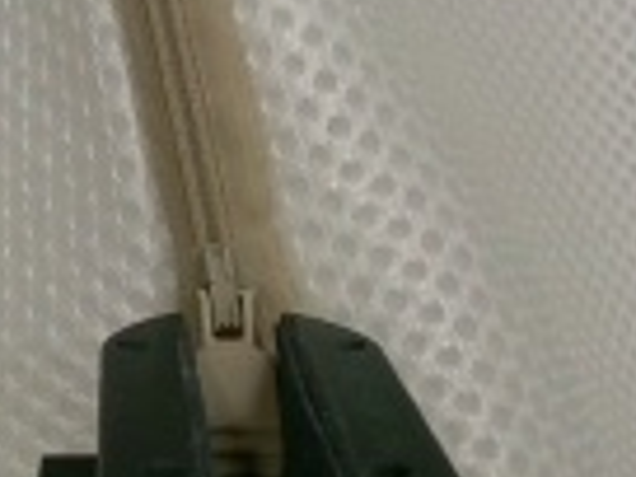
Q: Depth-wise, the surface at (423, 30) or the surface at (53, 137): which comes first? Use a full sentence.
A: Of the surface at (423, 30) and the surface at (53, 137), nearest the camera position is the surface at (53, 137).
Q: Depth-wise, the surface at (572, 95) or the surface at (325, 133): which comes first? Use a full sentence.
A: Of the surface at (572, 95) and the surface at (325, 133), nearest the camera position is the surface at (325, 133).
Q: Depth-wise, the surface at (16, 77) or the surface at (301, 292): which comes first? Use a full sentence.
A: Of the surface at (16, 77) and the surface at (301, 292), nearest the camera position is the surface at (301, 292).
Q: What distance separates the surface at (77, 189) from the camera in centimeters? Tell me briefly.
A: The depth of the surface at (77, 189) is 12cm.
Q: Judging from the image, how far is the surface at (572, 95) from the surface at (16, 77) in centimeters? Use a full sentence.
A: The estimated distance from the surface at (16, 77) to the surface at (572, 95) is 11cm.
